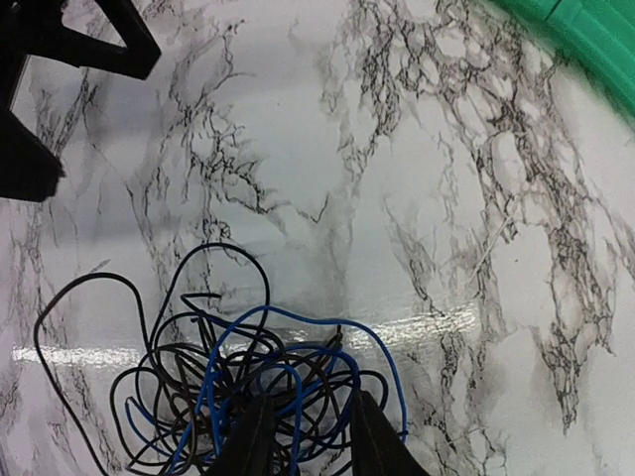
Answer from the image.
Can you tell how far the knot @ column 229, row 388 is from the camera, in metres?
0.139 m.

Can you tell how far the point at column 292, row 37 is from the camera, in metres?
0.202 m.

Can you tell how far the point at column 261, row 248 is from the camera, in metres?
0.171 m.

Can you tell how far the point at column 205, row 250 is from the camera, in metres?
0.172 m.

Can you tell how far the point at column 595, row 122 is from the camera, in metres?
0.177 m.

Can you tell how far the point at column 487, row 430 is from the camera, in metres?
0.142 m.

